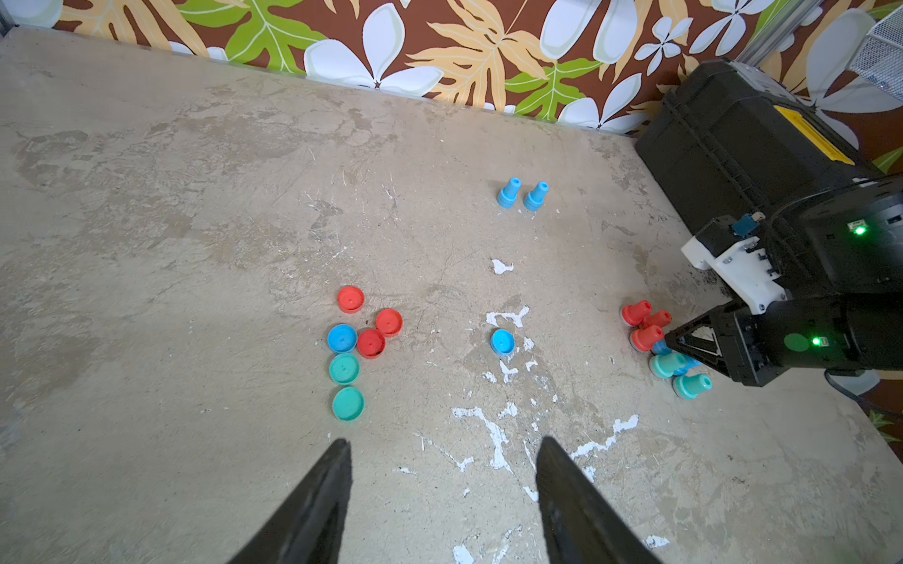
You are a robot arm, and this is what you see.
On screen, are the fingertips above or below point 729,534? Above
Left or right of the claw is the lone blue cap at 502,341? Right
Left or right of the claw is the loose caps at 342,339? Left
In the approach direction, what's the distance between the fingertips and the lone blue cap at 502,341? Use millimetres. About 217 millimetres
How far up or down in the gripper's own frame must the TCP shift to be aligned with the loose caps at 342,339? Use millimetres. Down by 95 millimetres
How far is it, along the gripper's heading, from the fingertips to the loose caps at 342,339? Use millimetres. About 177 millimetres
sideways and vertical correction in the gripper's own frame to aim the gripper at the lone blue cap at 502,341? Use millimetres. Right by 60 millimetres, down by 128 millimetres
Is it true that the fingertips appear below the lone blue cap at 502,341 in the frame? Yes
